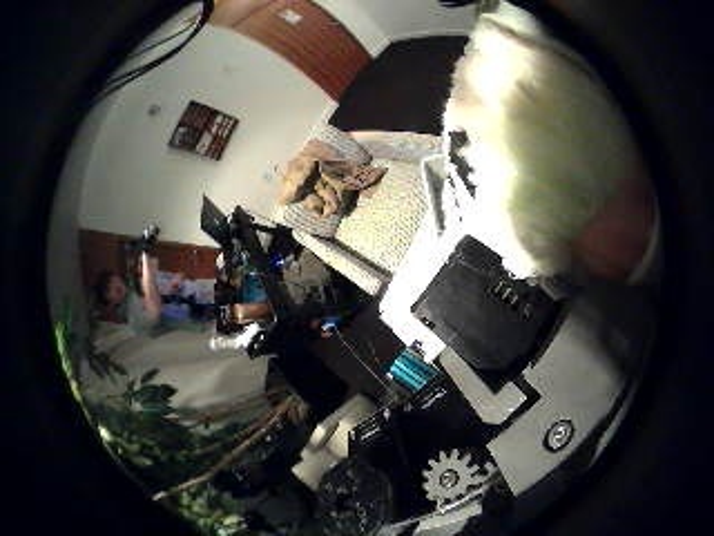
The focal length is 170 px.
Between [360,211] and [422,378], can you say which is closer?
[422,378]

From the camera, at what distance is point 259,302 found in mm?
666

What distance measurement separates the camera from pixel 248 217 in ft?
3.540

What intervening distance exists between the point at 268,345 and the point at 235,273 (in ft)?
1.650

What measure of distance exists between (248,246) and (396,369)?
923mm

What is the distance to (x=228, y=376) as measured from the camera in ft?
4.630

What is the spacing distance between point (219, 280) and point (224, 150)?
162.1 cm

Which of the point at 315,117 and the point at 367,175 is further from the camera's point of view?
the point at 315,117

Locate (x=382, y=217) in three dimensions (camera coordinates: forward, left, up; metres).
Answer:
(0.877, -0.154, 0.248)

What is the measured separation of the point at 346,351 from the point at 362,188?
129.4 centimetres

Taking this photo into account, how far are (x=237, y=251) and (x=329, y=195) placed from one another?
2.092ft

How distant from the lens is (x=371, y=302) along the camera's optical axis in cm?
128.4

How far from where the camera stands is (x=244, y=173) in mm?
1715

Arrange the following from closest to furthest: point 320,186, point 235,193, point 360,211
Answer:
point 320,186 < point 360,211 < point 235,193

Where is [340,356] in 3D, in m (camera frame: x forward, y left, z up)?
(1.400, 0.124, -0.838)

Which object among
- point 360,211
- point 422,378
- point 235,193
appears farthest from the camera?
point 235,193

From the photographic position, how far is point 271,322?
2.171ft

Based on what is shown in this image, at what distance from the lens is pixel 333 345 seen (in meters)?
1.453

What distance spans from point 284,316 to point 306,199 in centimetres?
58.7

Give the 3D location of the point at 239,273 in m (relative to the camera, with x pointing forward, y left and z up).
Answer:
(0.914, 0.705, -0.061)

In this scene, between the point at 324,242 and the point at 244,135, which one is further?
the point at 244,135

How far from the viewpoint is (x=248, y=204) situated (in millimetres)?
1968

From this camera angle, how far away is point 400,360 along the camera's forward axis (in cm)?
49.3
